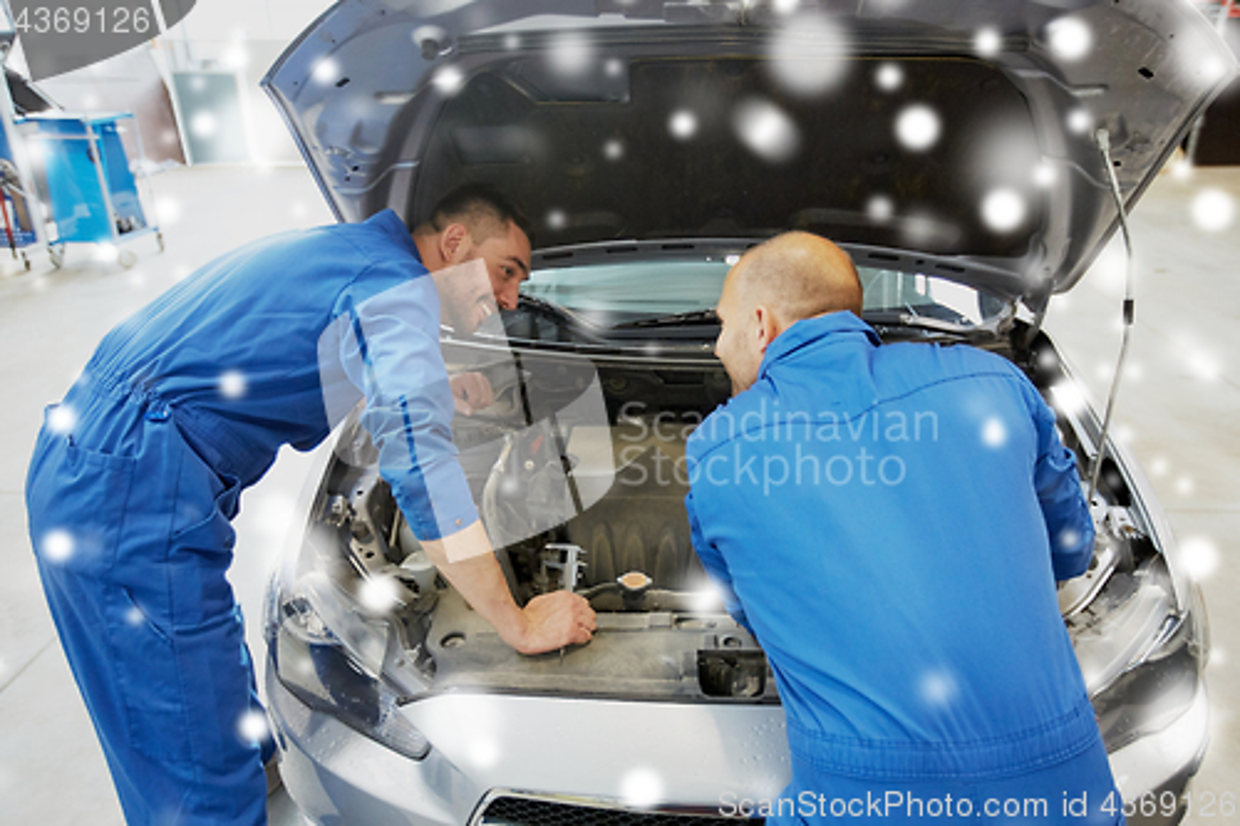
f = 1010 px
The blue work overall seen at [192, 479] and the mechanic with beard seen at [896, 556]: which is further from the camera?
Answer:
the blue work overall
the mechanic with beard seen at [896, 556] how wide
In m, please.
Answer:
about 0.456 meters
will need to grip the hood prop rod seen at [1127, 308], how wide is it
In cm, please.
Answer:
about 0.9 centimeters
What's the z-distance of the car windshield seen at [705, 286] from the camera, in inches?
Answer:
about 101.6 inches
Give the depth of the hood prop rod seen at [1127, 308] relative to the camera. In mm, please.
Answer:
about 1795 millimeters
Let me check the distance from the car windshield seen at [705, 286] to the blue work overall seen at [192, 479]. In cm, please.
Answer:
about 136.6 centimeters
